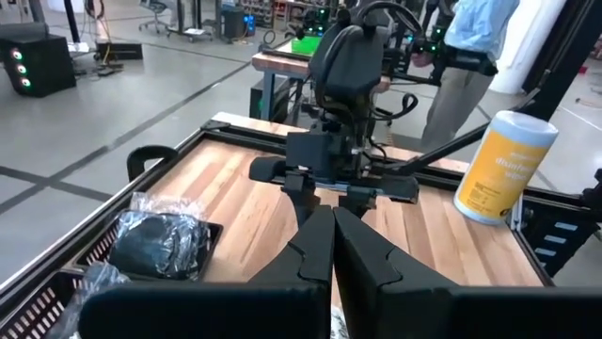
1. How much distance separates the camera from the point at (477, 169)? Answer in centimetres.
61.9
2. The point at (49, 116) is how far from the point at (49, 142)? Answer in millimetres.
546
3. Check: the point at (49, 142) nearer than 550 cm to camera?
Yes.
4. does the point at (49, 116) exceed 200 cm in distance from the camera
Yes.
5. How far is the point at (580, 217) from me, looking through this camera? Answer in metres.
0.703
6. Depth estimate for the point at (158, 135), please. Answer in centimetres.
267.1
